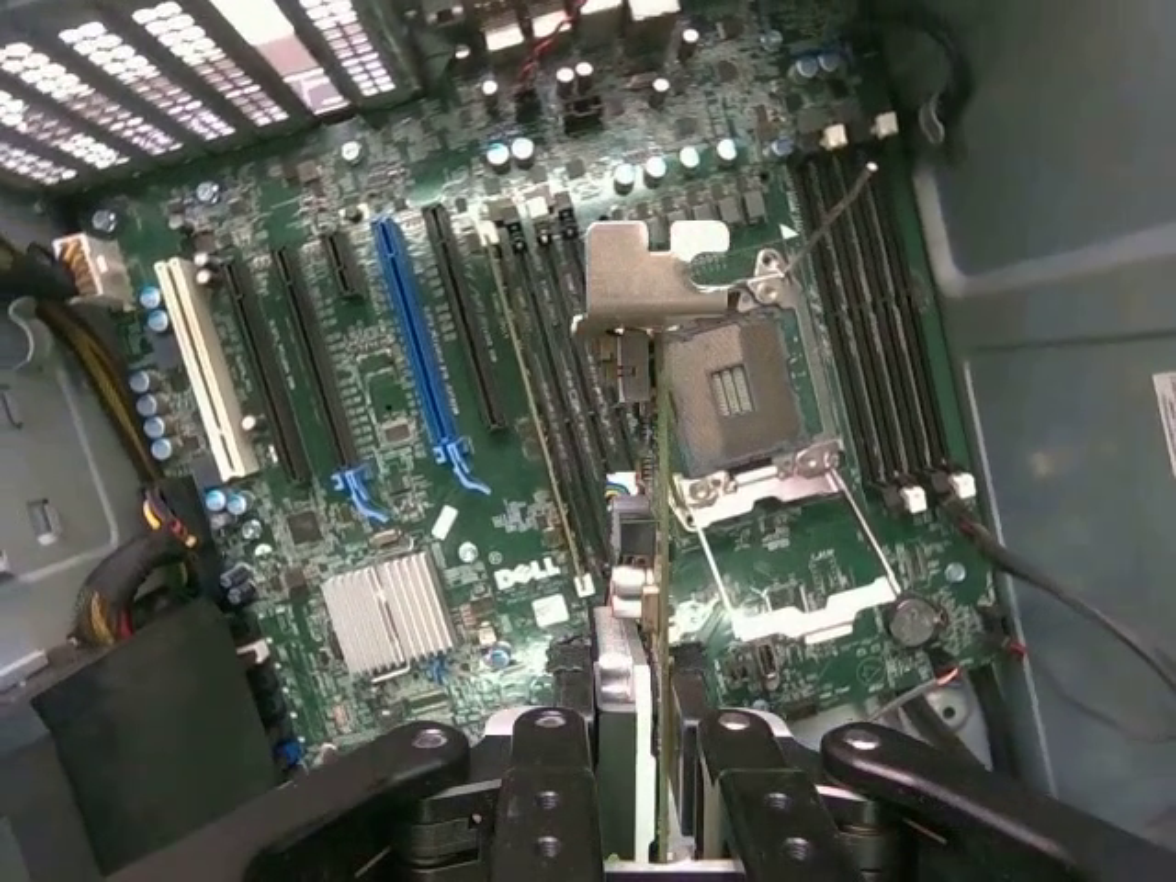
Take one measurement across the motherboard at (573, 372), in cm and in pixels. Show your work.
Actual size ≈ 31.7 cm
Endpoints: (154, 457), (934, 299)
Size in pixels = sqrt((934 - 154)^2 + (457 - 299)^2) = 796 px
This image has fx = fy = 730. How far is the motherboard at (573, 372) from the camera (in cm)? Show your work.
Depth = focal length * actual size / size in pixels = 730 * 31.7 / 796 = 29.1 cm
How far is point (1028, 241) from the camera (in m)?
0.24
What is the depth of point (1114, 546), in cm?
23.0
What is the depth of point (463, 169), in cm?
28.2
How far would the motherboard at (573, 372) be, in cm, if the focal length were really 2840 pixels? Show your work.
Depth = focal length * actual size / size in pixels = 2840 * 31.7 / 796 = 113.1 cm
